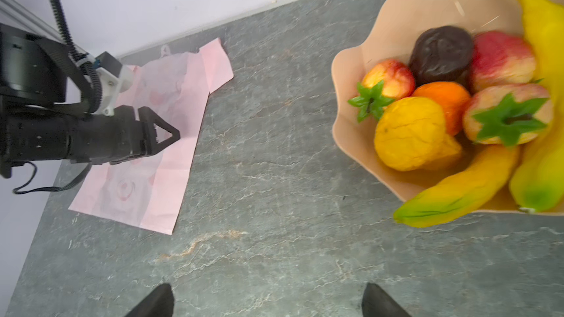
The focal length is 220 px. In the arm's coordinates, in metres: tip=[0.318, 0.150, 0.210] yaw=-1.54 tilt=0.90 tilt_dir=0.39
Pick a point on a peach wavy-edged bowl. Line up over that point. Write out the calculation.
Peach wavy-edged bowl: pixel (480, 7)
Where the gripper would land: (332, 271)
Gap right in the image ≈ 0.192 m
Gap up in the image ≈ 0.252 m
Image right, in the arm's axes = (cos(yaw), sin(yaw)) = (cos(-1.54), sin(-1.54)) = (0.031, -1.000)
Image up, in the arm's axes = (-sin(yaw), cos(yaw)) = (1.000, 0.031)
Move = gap right × image right + gap up × image up = 0.192 × (0.031, -1.000) + 0.252 × (1.000, 0.031) = (0.258, -0.184) m
New position = tip + move = (0.318, 0.150) + (0.258, -0.184) = (0.576, -0.034) m
Distance to move = √(0.258² + (-0.184)²) = 0.317 m
Already lined up (within 0.02 m)? 0.317 ≥ 0.02, so no
